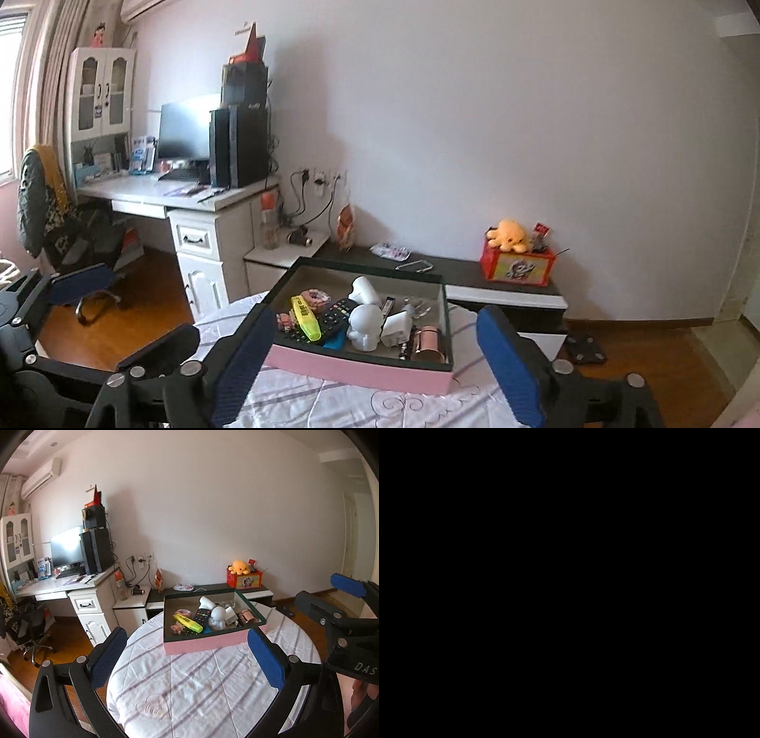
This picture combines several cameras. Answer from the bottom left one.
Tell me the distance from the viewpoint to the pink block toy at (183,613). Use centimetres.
approx. 46.6 centimetres
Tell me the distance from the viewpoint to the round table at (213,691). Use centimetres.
approx. 23.6 centimetres
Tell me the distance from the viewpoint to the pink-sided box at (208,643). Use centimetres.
approx. 34.0 centimetres
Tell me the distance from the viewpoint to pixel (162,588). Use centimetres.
approx. 140.2 centimetres
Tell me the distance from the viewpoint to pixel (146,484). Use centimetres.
approx. 110.7 centimetres
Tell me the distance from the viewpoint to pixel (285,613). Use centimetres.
approx. 148.8 centimetres
